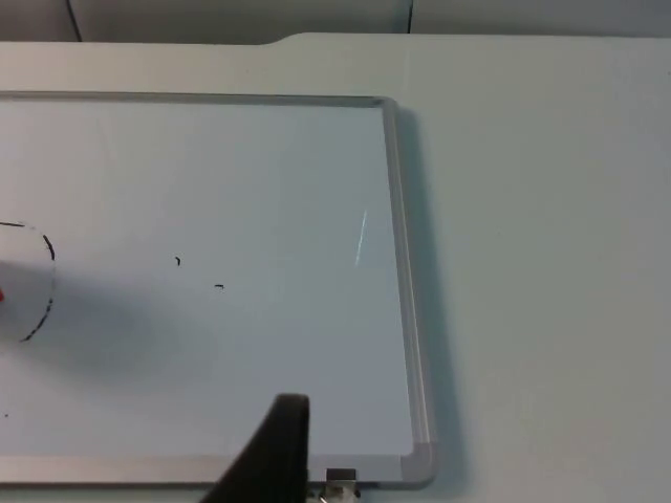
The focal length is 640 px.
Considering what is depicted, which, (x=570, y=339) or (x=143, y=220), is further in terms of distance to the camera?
(x=143, y=220)

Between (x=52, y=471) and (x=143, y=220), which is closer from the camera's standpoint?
(x=52, y=471)

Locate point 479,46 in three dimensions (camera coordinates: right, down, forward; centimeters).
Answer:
(16.1, -24.9, 71.5)

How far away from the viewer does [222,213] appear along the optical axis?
0.53 m

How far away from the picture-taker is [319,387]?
42.4cm

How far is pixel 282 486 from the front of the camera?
8.3 cm

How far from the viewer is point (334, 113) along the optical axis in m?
0.62

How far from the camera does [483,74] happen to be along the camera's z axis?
0.68m

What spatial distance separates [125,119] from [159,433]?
0.33 metres

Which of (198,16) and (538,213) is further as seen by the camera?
(198,16)

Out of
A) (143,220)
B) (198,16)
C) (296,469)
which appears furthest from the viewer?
(198,16)

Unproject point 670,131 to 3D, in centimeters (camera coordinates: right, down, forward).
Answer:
(32.2, -13.3, 61.9)

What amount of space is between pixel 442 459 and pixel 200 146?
0.35 m

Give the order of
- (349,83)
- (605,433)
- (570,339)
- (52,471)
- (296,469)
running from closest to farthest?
(296,469), (52,471), (605,433), (570,339), (349,83)

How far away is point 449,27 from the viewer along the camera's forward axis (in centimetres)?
75.5

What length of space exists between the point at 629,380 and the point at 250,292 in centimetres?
27.1

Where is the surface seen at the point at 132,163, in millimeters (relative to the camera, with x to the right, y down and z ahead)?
(-178, -94, 566)

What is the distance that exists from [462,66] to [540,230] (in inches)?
9.72

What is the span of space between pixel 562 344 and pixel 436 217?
0.15 meters

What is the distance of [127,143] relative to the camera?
586mm

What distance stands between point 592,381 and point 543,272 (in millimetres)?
98

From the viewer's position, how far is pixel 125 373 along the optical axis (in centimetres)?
42.7

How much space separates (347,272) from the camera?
0.49 m
